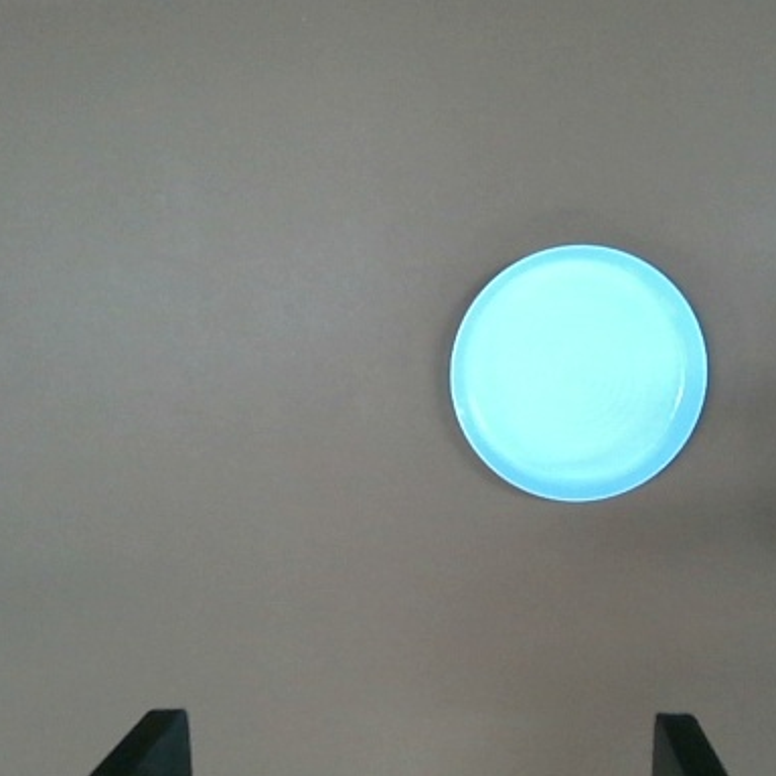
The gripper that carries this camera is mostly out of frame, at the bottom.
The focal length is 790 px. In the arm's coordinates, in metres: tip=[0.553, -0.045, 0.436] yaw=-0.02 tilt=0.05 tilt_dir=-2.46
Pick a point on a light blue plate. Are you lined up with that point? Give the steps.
Light blue plate: at (582, 375)
Spot straight below the gripper: (478, 473)
Gap right in the image ≈ 0.079 m
Gap up in the image ≈ 0.074 m
Image right, in the arm's axes = (cos(yaw), sin(yaw)) = (cos(-0.02), sin(-0.02)) = (1.000, -0.020)
Image up, in the arm's axes = (-sin(yaw), cos(yaw)) = (0.020, 1.000)
Move = gap right · image right + gap up · image up = 0.079 · (1.000, -0.020) + 0.074 · (0.020, 1.000) = (0.080, 0.072) m
Goal = tip + move = (0.553, -0.045) + (0.080, 0.072) = (0.633, 0.027) m
Distance to move = √(0.080² + 0.072²) = 0.108 m
Lined up (within 0.02 m)? 0.108 ≥ 0.02, so no
